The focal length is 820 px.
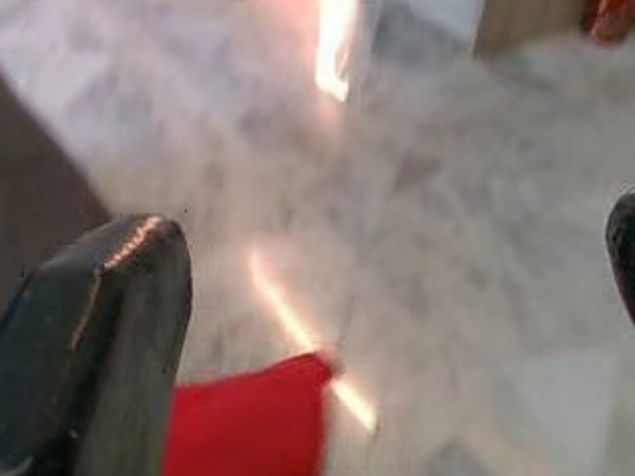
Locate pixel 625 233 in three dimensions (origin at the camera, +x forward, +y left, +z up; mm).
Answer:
(101, -38, 1)

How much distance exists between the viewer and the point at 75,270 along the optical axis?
0.074 m

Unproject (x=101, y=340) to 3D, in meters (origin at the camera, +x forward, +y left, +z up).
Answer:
(0.067, 0.018, -0.009)

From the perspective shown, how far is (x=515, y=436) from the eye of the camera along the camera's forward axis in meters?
0.983

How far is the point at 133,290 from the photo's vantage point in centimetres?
7.5

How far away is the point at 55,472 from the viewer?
5.7 cm

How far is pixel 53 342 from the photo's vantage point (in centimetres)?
6.5

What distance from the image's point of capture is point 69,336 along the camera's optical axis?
0.065 metres

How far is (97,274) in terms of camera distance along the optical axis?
73 mm

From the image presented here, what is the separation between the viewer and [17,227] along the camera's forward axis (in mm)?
425

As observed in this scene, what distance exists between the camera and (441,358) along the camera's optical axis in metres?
1.061
